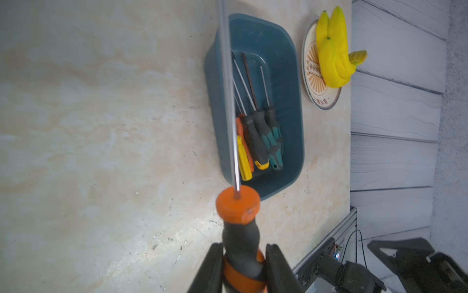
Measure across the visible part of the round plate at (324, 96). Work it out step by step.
True size ~ 19.1 cm
Opposite edges: (305, 35), (330, 108)
Size in the image = sqrt((330 - 305)**2 + (108 - 35)**2) = 77 px
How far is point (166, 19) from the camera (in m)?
0.216
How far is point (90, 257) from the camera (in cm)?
18.8
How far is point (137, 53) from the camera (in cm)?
20.0
